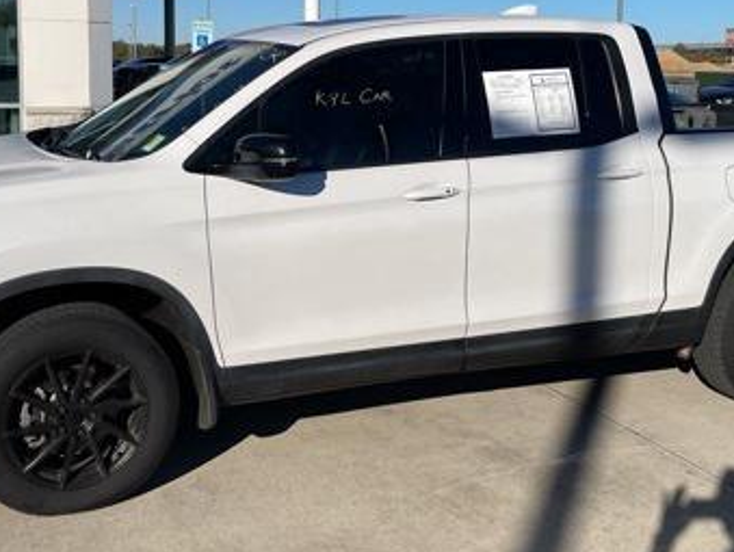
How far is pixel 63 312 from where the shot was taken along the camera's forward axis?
12.7 ft

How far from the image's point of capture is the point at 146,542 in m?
3.85

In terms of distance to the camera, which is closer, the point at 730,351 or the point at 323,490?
the point at 323,490

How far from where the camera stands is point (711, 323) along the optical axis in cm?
515

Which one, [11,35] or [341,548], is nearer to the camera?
[341,548]

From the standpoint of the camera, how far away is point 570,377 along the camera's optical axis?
18.9ft

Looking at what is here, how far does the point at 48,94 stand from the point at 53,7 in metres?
1.24

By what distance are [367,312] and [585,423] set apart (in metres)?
1.36

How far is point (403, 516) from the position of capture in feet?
13.4

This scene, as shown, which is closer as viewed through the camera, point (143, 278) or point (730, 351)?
point (143, 278)

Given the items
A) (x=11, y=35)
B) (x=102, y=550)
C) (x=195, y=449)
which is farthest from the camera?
(x=11, y=35)

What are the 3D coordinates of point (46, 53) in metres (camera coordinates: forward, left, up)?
(15.40, 4.59, 3.19)

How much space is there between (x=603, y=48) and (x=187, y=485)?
8.45 ft

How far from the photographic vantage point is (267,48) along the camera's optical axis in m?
4.46

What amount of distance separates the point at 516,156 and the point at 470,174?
24cm

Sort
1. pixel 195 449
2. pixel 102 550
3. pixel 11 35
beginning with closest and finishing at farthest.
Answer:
1. pixel 102 550
2. pixel 195 449
3. pixel 11 35

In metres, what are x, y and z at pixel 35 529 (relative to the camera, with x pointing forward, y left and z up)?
(3.93, 1.17, -0.89)

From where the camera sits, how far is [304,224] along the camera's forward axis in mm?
4114

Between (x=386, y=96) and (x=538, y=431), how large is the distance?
1.67 metres

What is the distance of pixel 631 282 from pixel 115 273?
225 centimetres

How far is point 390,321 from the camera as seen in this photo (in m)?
4.36

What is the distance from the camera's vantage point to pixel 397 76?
4400mm

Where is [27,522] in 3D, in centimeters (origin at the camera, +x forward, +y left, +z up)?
(398, 121, -87)
